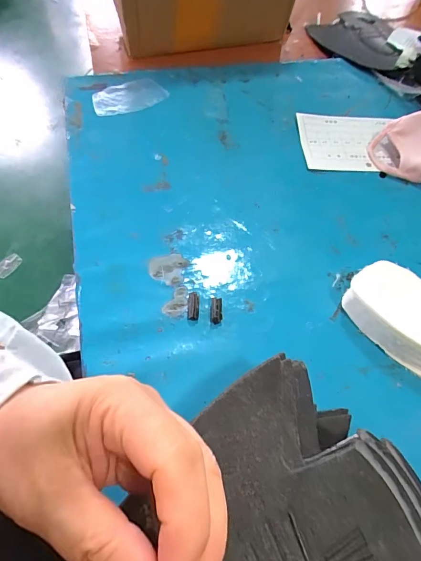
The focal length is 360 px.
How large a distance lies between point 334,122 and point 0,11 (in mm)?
2585

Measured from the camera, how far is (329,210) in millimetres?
378

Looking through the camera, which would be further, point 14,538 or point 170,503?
point 14,538

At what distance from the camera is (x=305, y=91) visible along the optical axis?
45.7cm

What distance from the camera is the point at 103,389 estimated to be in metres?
0.15

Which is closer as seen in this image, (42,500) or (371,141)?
(42,500)

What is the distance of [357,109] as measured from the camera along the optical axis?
1.506 ft

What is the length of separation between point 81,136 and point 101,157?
0.133ft

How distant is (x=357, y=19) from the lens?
1.724 ft

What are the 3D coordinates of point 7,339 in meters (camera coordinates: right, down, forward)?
(-0.115, 0.034, 0.205)

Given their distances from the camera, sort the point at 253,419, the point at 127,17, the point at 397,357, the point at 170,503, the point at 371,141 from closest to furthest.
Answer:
the point at 170,503 < the point at 253,419 < the point at 397,357 < the point at 371,141 < the point at 127,17

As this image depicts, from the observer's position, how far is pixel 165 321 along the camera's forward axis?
311 mm

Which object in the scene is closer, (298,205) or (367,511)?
(367,511)

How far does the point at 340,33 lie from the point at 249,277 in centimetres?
42.6

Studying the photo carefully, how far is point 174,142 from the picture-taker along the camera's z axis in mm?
408

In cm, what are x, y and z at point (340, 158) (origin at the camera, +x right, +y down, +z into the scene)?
(14.9, -14.0, 41.6)

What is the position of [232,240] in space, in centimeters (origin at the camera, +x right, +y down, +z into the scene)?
(2.1, -3.9, 35.4)

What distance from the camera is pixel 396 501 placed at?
0.20 m

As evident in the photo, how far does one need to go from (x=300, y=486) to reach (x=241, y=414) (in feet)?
0.16

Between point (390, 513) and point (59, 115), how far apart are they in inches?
54.85

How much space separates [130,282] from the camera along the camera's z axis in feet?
1.09

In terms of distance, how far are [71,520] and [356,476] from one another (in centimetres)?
15.3

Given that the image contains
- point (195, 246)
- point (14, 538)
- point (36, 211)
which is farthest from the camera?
point (36, 211)
